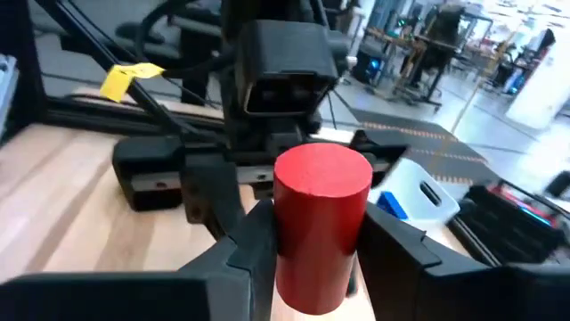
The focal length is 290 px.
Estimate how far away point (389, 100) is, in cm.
481.2
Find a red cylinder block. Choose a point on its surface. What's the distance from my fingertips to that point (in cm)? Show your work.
Where the fingertips would meet: pixel (317, 211), depth ≈ 10.9 cm
Red cylinder block: pixel (318, 222), depth ≈ 8.1 cm
Ahead = object depth - fingertip depth = 8.1 - 10.9 = -2.8 cm
Right of the fingertips ≈ -0.2 cm
Down from the fingertips ≈ -0.2 cm
Straight-line distance = √(ahead² + right² + down²) = √((-2.8)² + (-0.2)² + (-0.2)²) = 2.8 cm
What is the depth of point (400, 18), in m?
4.481
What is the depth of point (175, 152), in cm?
15.5
